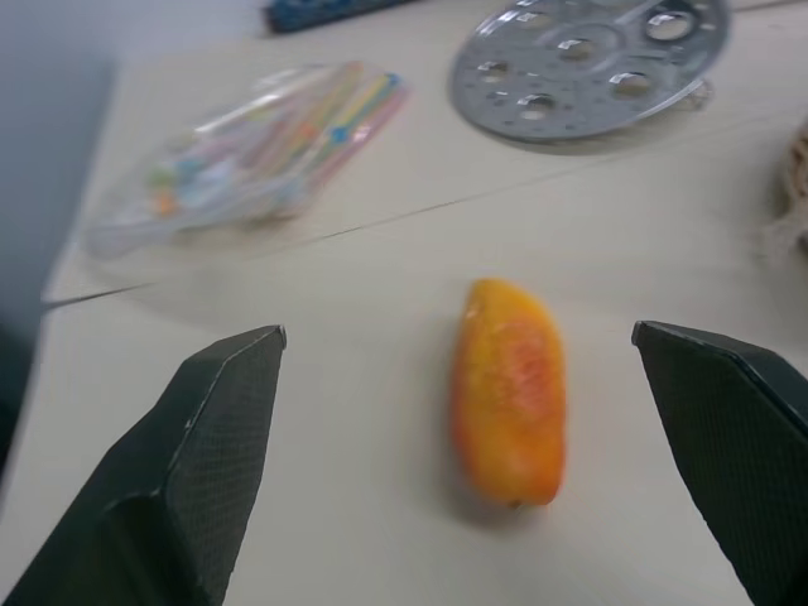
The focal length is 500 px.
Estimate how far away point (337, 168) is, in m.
0.408
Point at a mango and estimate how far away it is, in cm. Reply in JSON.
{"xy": [509, 389], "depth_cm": 22.8}
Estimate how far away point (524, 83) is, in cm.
43.0
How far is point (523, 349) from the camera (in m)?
0.239
